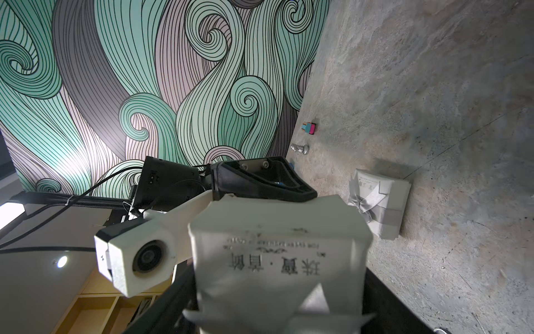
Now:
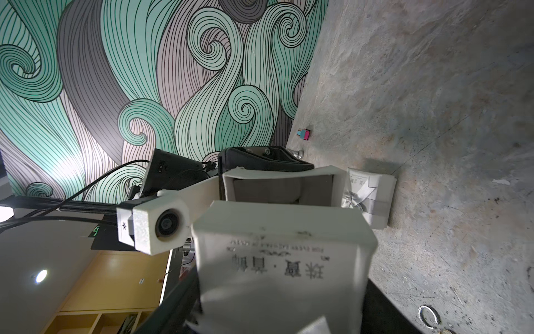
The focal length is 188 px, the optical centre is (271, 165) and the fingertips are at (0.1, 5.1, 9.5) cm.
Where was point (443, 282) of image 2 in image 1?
[463, 306]
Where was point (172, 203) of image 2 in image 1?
[153, 234]
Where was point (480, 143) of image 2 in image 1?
[517, 150]
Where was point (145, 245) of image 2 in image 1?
[122, 286]
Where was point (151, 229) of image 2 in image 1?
[128, 268]
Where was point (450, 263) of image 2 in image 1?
[472, 286]
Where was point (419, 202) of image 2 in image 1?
[437, 212]
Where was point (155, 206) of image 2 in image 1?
[131, 242]
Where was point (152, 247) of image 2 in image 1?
[129, 288]
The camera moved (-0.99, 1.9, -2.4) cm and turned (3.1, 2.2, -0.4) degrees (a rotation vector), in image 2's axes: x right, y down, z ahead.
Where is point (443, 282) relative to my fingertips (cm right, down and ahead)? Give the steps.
In image 1: (463, 306)
Lens distortion: small
Corrected for the turn = (463, 306) rotated by (-3.1, -2.2, 0.4) degrees = (455, 318)
Disparity in y = 318 - 282 = 36 px
Pixels from centre = 318 - 165 = 153 px
Depth = (focal length * move down - pixels from centre * move ahead) / disparity = (188 * 1.9 - 153 * (-2.4)) / 36 = (357.2 - (-367.2)) / 36 = 724.4 / 36 = 20.1 cm
Right of the camera ~ 18.4 cm
Down from the camera ~ 11.8 cm
Offset = (right, down, depth) - fingertips = (18.4, 11.8, 20.1) - (0.1, 5.1, 9.5) = (18.3, 6.7, 10.6) cm
Between the fingers? no
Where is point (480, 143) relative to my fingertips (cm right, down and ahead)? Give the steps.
In image 1: (517, 150)
Lens distortion: small
Corrected for the turn = (517, 150) rotated by (-3.1, -2.2, 0.4) degrees = (498, 162)
Disparity in y = 162 - 143 = 19 px
Pixels from centre = 162 - 165 = -3 px
Depth = (focal length * move down - pixels from centre * move ahead) / disparity = (188 * 1.9 - (-3) * (-2.4)) / 19 = (357.2 - 7.2) / 19 = 350 / 19 = 18.4 cm
Right of the camera ~ 20.6 cm
Down from the camera ~ -1.9 cm
Offset = (right, down, depth) - fingertips = (20.6, -1.9, 18.4) - (0.1, 5.1, 9.5) = (20.5, -7.0, 8.9) cm
Between the fingers? no
